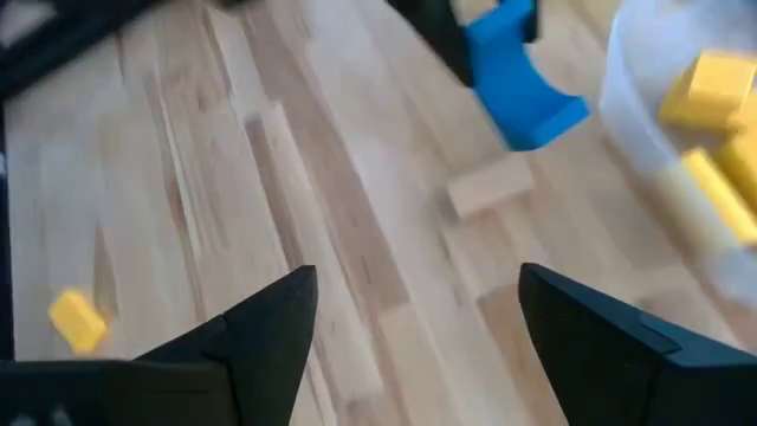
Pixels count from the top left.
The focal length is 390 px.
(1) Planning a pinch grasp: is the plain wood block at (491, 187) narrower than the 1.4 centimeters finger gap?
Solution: no
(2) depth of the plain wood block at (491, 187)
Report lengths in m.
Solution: 0.288 meters from the camera.
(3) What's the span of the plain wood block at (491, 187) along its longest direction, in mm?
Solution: It measures roughly 63 millimeters.
